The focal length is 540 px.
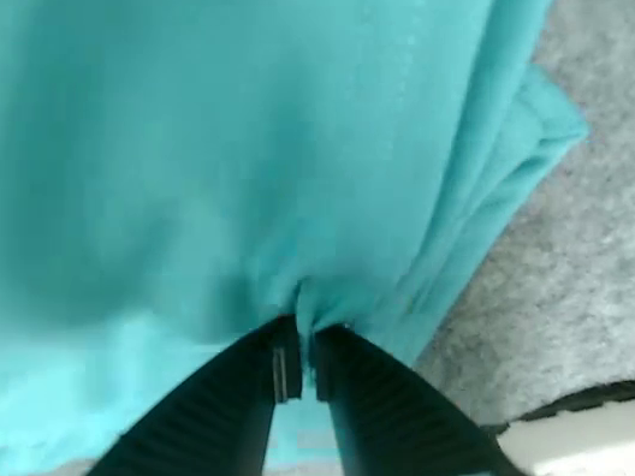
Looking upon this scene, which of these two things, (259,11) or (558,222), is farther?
(558,222)

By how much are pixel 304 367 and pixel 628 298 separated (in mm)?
90

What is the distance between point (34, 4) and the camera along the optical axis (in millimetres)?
82

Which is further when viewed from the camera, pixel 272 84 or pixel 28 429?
pixel 28 429

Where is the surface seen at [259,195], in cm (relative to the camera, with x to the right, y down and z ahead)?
(-1.1, -0.8, 10.7)

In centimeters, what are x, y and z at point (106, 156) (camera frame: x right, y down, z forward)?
(-3.8, -1.4, 9.8)

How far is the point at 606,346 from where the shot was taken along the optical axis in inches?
6.20

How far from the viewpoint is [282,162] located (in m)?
0.10

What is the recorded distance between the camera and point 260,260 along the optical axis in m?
0.11

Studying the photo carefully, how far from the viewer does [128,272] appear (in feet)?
0.37

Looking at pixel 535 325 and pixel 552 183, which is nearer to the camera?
pixel 552 183

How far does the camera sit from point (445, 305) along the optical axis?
0.418ft

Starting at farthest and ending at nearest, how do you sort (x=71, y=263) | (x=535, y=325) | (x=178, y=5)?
(x=535, y=325) → (x=71, y=263) → (x=178, y=5)

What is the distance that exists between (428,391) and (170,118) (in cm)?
6.8

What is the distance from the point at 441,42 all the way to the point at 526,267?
0.07 m

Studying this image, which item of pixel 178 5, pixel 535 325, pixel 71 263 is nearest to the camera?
pixel 178 5

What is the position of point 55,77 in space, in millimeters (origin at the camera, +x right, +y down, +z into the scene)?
(-42, -26, 89)

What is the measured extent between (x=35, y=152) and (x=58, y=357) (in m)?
0.05

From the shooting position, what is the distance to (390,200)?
0.11 meters

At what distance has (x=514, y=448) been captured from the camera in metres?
0.17

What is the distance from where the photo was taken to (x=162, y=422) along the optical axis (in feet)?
0.31

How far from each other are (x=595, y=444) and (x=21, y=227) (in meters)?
0.16

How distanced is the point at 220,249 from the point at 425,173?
4.4 centimetres
